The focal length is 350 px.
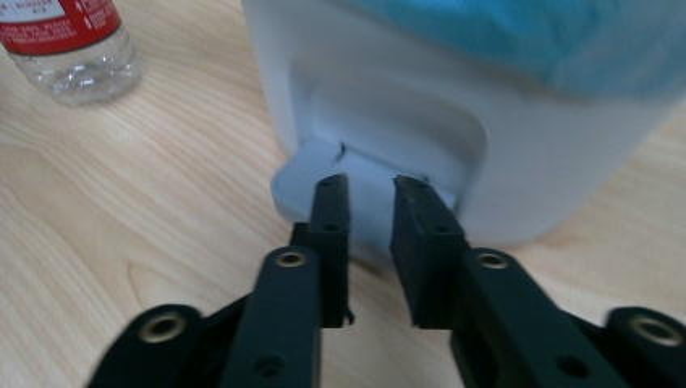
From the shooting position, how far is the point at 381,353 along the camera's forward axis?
0.423ft

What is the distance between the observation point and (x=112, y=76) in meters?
0.222

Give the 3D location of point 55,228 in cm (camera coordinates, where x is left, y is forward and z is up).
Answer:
(13.5, 16.4, -1.7)

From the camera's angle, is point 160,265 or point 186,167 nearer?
point 160,265

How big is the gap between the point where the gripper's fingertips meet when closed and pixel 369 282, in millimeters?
45

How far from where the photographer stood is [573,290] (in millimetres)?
143

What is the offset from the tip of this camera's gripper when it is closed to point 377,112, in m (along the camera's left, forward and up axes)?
(-0.005, 0.024, 0.038)

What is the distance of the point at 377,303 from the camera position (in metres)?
0.141

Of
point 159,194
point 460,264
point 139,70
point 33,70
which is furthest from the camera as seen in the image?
point 139,70

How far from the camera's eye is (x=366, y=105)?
0.447ft

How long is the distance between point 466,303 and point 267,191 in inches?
4.94

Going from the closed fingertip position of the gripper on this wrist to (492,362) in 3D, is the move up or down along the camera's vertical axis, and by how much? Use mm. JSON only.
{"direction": "down", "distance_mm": 25}

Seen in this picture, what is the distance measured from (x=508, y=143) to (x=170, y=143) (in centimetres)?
17.5

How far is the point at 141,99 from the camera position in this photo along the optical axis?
0.225m

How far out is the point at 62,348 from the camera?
0.431 feet

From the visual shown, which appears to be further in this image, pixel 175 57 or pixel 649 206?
pixel 175 57

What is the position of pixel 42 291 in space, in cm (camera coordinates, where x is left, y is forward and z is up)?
(12.4, 14.5, -4.1)

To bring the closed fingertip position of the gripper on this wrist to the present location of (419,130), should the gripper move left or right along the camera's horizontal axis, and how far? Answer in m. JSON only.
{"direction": "right", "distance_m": 0.020}

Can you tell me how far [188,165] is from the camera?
0.618 ft

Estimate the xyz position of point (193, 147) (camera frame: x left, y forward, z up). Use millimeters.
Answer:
(84, 197, 26)

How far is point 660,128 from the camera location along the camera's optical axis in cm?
20.2

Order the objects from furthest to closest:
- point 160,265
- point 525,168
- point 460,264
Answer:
1. point 160,265
2. point 525,168
3. point 460,264

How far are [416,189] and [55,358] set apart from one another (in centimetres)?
14.4

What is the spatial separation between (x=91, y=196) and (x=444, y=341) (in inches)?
7.05

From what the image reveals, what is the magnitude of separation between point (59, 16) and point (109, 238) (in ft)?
0.406

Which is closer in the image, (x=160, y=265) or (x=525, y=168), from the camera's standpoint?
(x=525, y=168)

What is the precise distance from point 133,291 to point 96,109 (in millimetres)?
138
